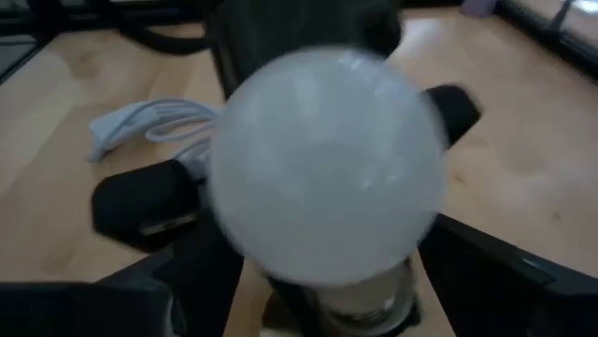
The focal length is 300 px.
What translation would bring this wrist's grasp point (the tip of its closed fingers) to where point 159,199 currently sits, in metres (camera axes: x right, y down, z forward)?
(-0.069, -0.006, 0.016)

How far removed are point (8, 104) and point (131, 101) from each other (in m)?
0.14

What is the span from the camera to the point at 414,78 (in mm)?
371

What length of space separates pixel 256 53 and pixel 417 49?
395 millimetres

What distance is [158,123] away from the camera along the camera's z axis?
290 mm

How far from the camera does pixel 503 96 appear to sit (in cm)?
33.8

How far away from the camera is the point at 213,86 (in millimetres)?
366

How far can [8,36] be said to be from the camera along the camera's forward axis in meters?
0.49

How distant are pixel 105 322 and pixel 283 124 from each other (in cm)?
4.4

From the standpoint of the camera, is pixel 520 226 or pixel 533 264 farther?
pixel 520 226

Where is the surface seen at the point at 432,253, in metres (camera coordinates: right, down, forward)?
(0.040, 0.026, 0.094)

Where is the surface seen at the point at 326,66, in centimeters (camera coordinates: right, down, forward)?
(0.5, -2.2, 6.5)

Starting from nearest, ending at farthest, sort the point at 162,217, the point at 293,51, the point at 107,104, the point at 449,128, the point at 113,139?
the point at 293,51 < the point at 162,217 < the point at 449,128 < the point at 113,139 < the point at 107,104

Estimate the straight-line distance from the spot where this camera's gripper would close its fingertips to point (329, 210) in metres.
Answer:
0.05

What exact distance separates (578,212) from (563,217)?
14mm

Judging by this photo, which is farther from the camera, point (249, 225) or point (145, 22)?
point (145, 22)

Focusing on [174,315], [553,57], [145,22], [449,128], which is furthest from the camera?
[145,22]

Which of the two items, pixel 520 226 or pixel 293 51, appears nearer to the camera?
pixel 293 51

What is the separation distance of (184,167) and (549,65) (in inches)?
18.09

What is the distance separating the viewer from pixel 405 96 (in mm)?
67

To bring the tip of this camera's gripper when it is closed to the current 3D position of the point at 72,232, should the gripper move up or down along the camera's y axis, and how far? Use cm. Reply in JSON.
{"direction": "down", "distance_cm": 2.9}

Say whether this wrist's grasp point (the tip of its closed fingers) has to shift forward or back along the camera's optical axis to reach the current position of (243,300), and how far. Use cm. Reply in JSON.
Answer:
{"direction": "forward", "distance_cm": 8.2}

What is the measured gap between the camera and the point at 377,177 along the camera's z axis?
6.2cm

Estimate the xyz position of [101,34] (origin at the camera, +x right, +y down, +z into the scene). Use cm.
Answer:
(-32.2, -21.8, 48.4)

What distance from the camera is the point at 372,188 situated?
0.06 meters

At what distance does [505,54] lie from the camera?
40.4cm

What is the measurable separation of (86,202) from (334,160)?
0.864ft
